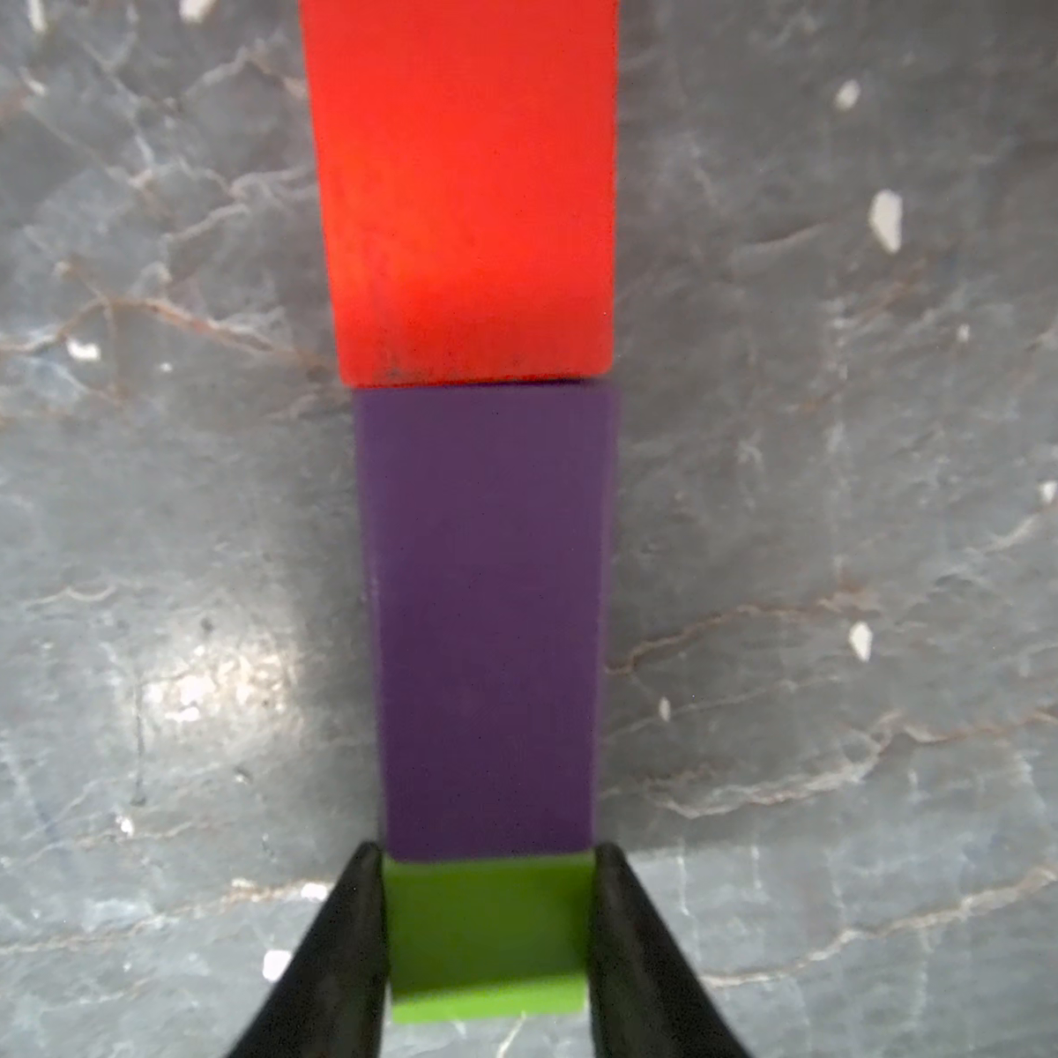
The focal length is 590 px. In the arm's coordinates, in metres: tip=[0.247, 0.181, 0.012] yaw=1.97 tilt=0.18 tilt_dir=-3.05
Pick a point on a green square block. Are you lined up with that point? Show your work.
Green square block: pixel (483, 920)
Going straight down, the gripper lands at: (504, 868)
Error right in the image ≈ -0.003 m
Error up in the image ≈ 0.002 m
Image right, in the arm's axes = (cos(yaw), sin(yaw)) = (cos(1.97), sin(1.97)) = (-0.389, 0.921)
Image up, in the arm's axes = (-sin(yaw), cos(yaw)) = (-0.921, -0.389)
Move = error right × image right + error up × image up = -0.003 × (-0.389, 0.921) + 0.002 × (-0.921, -0.389) = (-0.001, -0.004) m
New position = tip + move = (0.247, 0.181) + (-0.001, -0.004) = (0.246, 0.177) m
Length of the move = √((-0.001)² + (-0.004)²) = 0.004 m
Lined up (within 0.02 m)? 0.004 < 0.02, so yes
